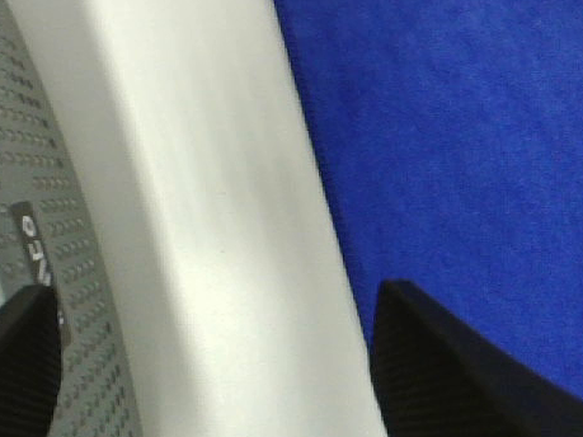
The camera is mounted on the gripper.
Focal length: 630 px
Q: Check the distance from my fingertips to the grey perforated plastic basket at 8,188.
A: Roughly 124 millimeters.
